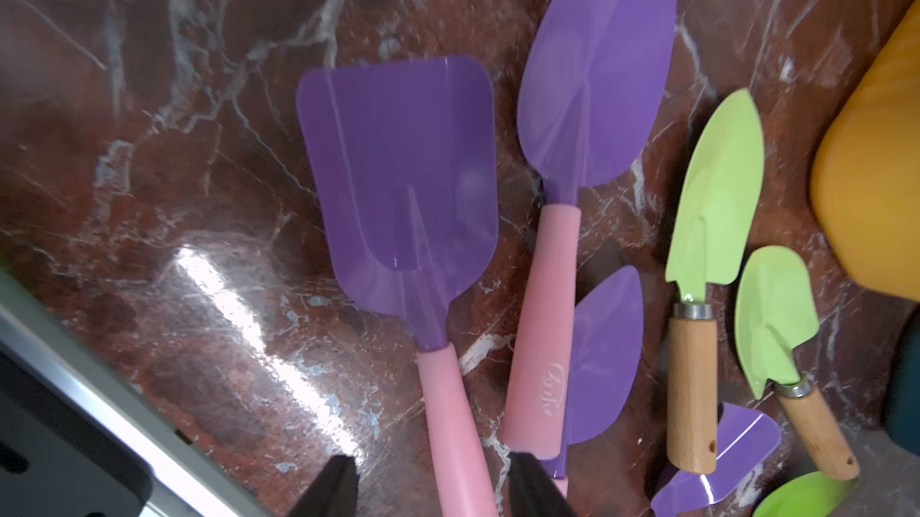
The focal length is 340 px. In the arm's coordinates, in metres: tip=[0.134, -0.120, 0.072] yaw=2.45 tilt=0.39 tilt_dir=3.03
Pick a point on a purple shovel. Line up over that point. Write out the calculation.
Purple shovel: at (749, 433)
Spot straight below the gripper: (384, 360)
Gap right in the picture ~ 0.231 m
Gap up in the picture ~ -0.076 m
Picture right, in the arm's axes = (cos(yaw), sin(yaw)) = (cos(2.45), sin(2.45)) = (-0.770, 0.638)
Picture up, in the arm's axes = (-sin(yaw), cos(yaw)) = (-0.638, -0.770)
Move = gap right * picture right + gap up * picture up = 0.231 * (-0.770, 0.638) + (-0.076) * (-0.638, -0.770) = (-0.129, 0.206) m
New position = tip + move = (0.134, -0.120) + (-0.129, 0.206) = (0.005, 0.086) m
Length of the move = sqrt((-0.129)**2 + 0.206**2) = 0.243 m
Lined up to begin with (within 0.02 m)? 0.243 >= 0.02, so no
